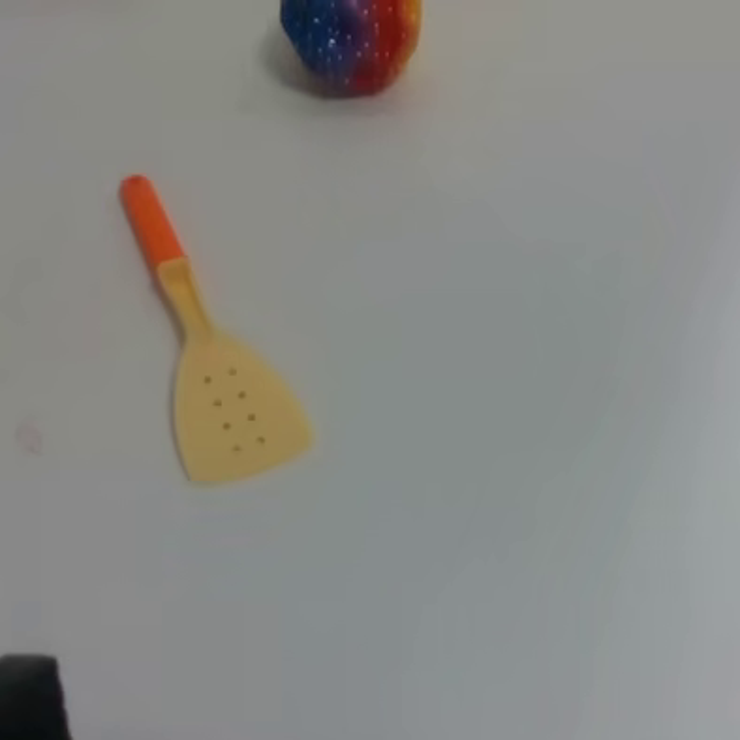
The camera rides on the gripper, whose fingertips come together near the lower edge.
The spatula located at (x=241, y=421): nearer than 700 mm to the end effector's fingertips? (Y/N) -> Y
